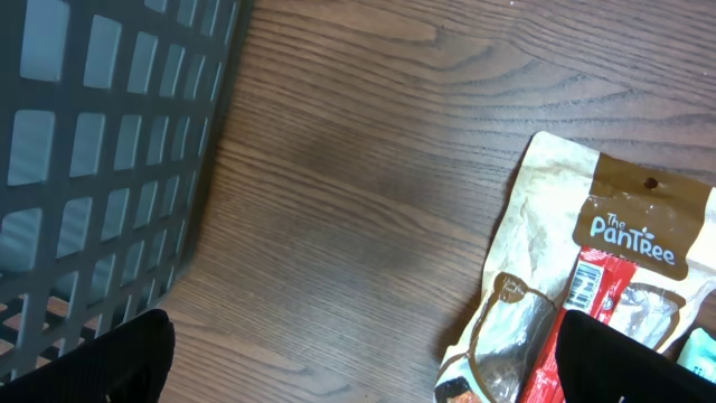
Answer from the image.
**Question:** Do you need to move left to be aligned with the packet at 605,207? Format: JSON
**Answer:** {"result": false}

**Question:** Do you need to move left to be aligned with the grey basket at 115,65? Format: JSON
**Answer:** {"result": true}

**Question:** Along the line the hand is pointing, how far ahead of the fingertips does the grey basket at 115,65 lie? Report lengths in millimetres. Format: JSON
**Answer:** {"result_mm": 76}

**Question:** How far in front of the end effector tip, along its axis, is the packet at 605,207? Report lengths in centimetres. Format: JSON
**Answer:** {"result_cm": 13.4}

